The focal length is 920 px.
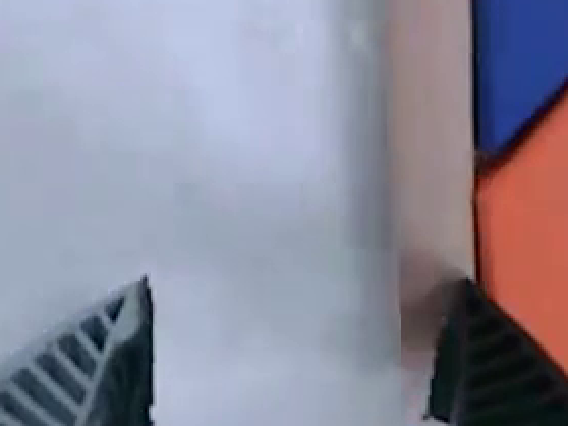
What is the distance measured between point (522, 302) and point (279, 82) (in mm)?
42

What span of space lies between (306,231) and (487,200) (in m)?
0.03

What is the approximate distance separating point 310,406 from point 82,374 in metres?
0.05

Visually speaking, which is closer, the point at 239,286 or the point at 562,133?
the point at 562,133

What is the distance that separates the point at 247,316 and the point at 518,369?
1.67 inches

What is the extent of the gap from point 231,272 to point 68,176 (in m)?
0.03

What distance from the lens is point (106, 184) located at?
0.13 m

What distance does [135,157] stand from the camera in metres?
0.13

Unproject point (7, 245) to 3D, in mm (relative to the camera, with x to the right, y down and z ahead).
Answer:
(-41, 5, 133)

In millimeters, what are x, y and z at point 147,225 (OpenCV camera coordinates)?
(-19, 2, 132)

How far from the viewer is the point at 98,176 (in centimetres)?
12.8

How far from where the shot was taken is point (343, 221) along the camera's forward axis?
0.13 m

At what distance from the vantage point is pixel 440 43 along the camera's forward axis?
0.372ft

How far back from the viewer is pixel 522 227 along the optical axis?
12.1 centimetres

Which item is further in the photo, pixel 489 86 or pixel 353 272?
pixel 353 272

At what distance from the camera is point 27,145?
0.412 ft

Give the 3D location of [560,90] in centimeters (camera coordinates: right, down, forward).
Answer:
(3.3, -1.5, 11.5)

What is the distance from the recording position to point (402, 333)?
0.13 m

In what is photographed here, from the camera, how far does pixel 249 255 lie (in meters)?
0.14
